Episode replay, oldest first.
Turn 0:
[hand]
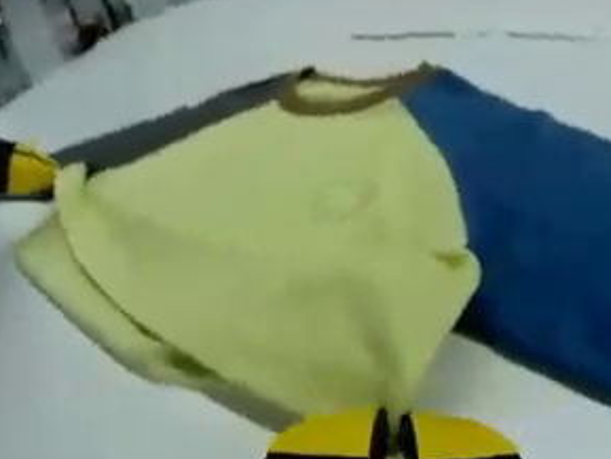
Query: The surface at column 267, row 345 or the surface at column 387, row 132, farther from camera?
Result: the surface at column 387, row 132
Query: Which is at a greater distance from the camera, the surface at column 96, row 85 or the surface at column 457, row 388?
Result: the surface at column 96, row 85
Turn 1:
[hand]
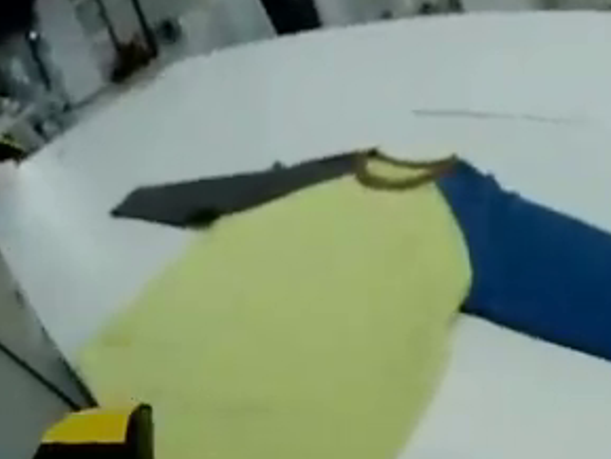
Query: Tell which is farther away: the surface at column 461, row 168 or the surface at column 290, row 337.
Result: the surface at column 461, row 168
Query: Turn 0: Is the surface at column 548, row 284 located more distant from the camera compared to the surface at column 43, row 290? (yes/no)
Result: no
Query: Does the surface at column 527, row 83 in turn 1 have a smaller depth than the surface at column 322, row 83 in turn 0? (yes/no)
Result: no
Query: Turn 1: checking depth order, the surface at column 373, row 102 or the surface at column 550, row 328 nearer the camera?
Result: the surface at column 550, row 328
